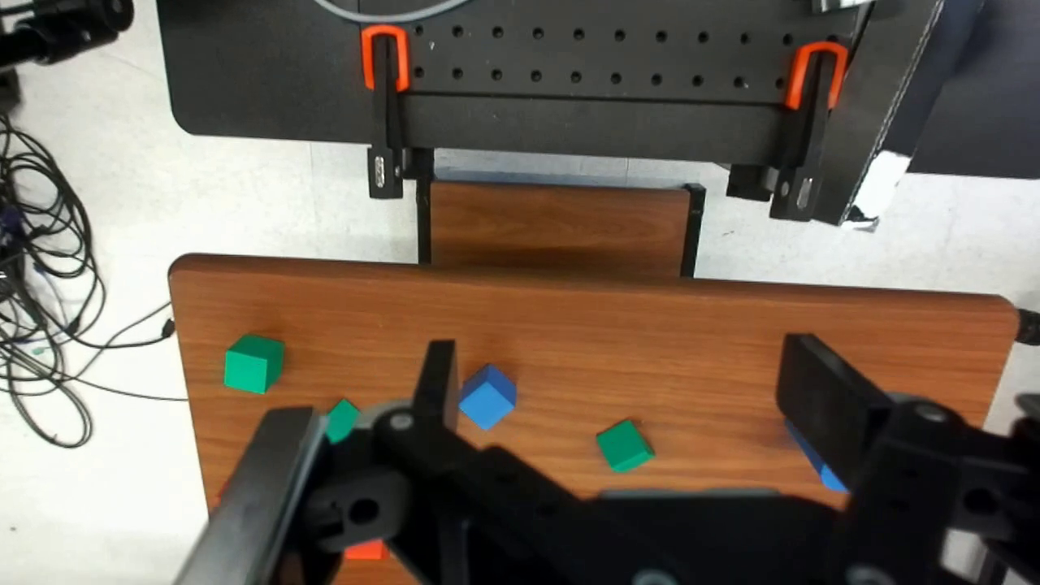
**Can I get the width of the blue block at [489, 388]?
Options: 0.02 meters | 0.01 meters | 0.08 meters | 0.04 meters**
0.04 meters

